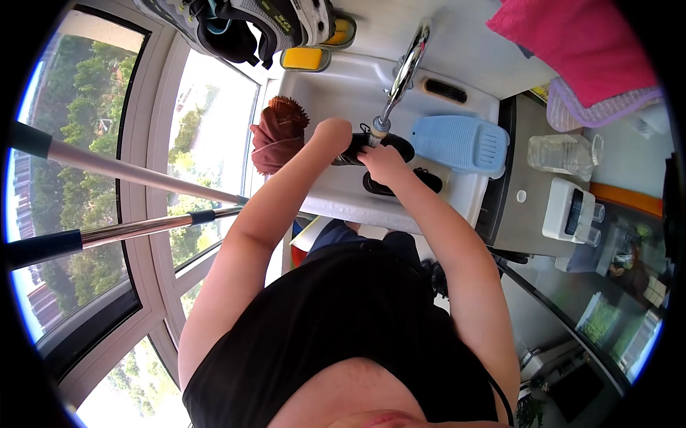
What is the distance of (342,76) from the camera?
1.805ft

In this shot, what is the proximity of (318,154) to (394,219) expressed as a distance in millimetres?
338

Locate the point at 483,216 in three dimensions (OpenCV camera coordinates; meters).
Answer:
(0.508, 0.030, 0.687)

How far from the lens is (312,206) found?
64.6 cm

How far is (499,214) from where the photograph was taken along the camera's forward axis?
0.59 meters

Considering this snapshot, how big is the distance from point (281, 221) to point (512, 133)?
2.384ft

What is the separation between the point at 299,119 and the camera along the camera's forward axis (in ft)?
2.00

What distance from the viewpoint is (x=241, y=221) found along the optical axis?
35.9cm

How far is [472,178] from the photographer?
62.3 centimetres

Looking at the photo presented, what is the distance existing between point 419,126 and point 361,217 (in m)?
0.39

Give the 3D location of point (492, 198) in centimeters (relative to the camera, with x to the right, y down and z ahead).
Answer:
(51.9, -3.4, 64.4)

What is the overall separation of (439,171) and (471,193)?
7.38 inches

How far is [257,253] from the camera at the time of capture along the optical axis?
0.35 m

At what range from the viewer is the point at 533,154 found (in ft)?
1.57

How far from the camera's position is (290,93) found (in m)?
0.58

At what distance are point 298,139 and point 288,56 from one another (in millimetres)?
262

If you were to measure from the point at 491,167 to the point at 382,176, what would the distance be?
0.38m

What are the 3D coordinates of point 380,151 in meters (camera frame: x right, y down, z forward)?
(0.088, -0.138, 0.517)
